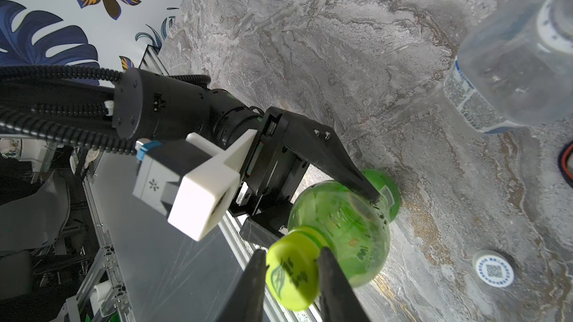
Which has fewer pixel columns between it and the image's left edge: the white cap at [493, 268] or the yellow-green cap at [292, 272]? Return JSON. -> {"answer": "the yellow-green cap"}
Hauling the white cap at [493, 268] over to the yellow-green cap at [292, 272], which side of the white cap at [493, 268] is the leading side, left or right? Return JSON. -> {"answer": "left"}
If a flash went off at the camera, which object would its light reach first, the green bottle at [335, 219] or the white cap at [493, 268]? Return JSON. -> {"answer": "the green bottle"}
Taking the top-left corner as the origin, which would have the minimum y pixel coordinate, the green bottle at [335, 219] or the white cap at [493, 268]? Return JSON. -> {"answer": "the green bottle"}
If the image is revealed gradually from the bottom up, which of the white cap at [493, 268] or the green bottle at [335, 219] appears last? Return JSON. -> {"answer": "the green bottle"}
